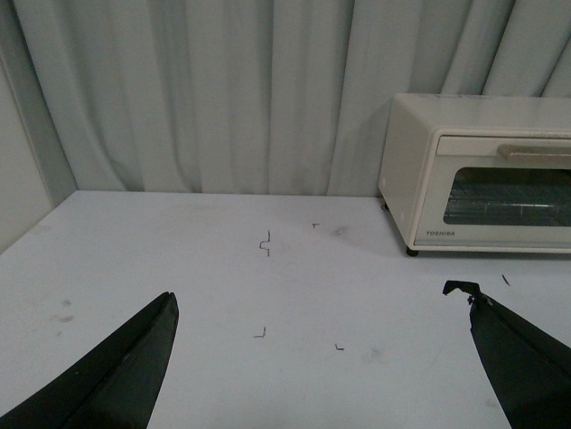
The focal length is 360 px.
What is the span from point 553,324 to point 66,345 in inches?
22.21

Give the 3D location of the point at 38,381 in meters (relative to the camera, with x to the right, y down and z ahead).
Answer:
(-0.244, 0.165, 0.350)

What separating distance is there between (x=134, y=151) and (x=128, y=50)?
0.173 m

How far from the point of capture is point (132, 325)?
0.269 ft

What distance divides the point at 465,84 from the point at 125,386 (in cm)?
65.2

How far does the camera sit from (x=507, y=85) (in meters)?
0.572

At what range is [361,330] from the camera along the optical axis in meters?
0.417

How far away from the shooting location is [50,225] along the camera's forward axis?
0.594 metres

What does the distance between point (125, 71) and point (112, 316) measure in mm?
371

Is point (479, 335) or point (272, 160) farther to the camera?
point (272, 160)

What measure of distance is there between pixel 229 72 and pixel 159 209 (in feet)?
0.870

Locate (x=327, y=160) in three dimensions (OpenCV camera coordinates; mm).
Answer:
(75, -96, 647)

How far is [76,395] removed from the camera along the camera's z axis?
63mm

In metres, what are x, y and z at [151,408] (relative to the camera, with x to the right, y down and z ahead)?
(-0.033, 0.047, 0.086)

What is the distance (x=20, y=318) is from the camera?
0.420m

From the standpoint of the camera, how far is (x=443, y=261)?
0.535 meters

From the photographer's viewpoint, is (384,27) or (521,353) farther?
(384,27)

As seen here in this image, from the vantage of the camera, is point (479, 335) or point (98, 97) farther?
point (98, 97)

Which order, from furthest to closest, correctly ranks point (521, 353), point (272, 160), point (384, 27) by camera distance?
point (272, 160) → point (384, 27) → point (521, 353)

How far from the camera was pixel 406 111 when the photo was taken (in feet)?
1.693

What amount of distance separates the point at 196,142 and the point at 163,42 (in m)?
0.164

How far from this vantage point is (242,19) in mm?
527

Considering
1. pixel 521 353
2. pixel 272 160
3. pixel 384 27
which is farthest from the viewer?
pixel 272 160
